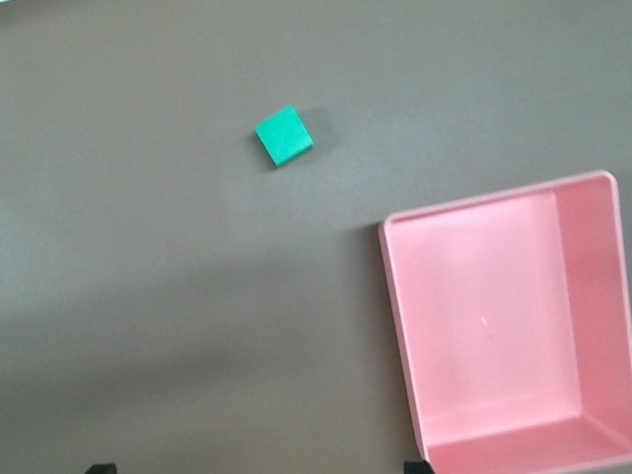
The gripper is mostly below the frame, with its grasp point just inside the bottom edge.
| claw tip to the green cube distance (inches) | 17.3 |
